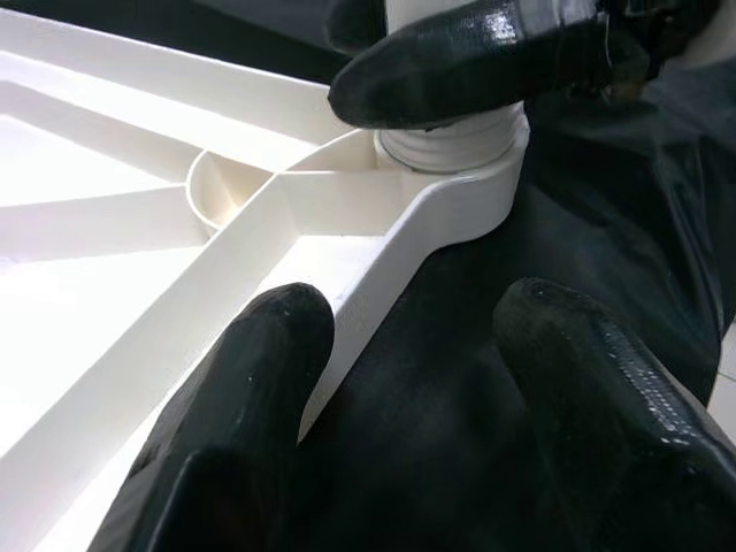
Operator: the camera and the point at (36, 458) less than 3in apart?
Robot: no
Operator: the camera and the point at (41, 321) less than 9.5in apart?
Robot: yes
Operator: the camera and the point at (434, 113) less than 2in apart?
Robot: no
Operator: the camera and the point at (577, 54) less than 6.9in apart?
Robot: yes
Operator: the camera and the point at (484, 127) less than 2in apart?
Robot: no
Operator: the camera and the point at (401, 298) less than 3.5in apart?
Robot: no
